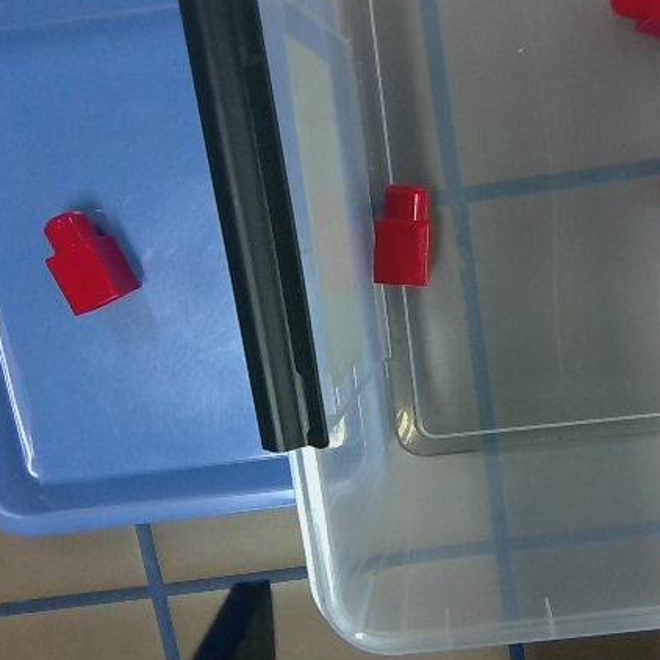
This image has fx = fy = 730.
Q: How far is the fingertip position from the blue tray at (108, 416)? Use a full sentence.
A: Right now, the blue tray at (108, 416) is 37.9 centimetres from the gripper tips.
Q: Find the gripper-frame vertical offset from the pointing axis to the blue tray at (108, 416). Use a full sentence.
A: In the gripper's frame, the vertical correction needed to align with the blue tray at (108, 416) is 3.1 centimetres down.
